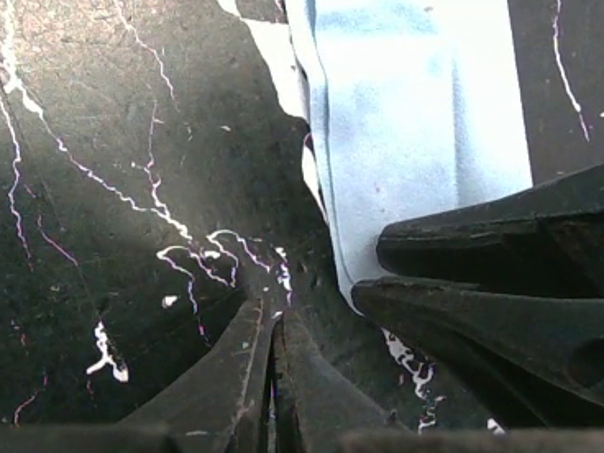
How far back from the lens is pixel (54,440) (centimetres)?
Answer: 3.3 cm.
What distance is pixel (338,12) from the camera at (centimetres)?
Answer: 16.6 cm.
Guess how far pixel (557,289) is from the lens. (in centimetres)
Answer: 14.3 cm.
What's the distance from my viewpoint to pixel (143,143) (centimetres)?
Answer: 15.0 cm.
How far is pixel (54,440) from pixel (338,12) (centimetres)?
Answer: 15.0 cm.
